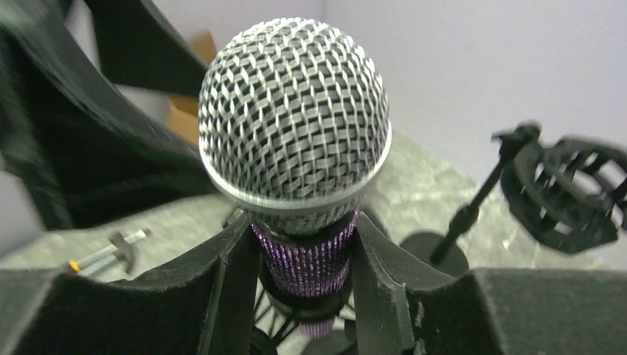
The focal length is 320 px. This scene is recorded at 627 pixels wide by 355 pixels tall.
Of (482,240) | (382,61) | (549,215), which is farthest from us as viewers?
(382,61)

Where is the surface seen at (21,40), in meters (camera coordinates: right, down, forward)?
(-0.078, -0.035, 0.083)

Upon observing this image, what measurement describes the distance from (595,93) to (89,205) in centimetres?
55.8

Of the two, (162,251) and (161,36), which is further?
(162,251)

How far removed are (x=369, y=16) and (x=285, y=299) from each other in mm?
595

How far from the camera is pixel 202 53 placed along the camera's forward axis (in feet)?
1.668

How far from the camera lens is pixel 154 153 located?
13.4 centimetres

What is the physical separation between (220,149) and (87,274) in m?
0.480

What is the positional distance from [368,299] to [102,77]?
0.382 ft

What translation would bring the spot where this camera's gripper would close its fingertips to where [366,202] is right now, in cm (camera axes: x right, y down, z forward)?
(8.7, 2.7, 40.8)

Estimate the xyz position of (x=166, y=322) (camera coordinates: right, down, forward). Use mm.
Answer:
(-27, 26, 56)

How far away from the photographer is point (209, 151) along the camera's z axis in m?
0.083

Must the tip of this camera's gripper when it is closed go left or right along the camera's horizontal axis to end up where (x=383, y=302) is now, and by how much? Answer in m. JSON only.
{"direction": "right", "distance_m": 0.021}

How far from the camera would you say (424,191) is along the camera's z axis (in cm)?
58.1

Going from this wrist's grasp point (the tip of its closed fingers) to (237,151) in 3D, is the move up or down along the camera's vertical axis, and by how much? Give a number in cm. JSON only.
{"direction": "up", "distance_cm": 2.5}

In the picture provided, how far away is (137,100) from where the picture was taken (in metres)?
0.488

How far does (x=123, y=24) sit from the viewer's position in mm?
175

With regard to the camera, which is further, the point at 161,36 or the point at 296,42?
the point at 161,36

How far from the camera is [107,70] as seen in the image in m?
0.192

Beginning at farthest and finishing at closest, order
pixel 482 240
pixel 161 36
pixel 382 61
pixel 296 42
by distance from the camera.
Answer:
pixel 382 61, pixel 482 240, pixel 161 36, pixel 296 42

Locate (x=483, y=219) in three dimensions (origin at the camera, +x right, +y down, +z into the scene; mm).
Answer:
(284, 74, 550)

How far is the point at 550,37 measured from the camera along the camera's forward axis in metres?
0.425

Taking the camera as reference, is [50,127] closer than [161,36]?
Yes

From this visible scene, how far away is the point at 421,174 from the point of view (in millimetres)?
606

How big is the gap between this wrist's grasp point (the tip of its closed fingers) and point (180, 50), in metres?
0.132

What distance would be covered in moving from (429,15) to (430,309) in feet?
1.905

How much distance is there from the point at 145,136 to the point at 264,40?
2.90 inches
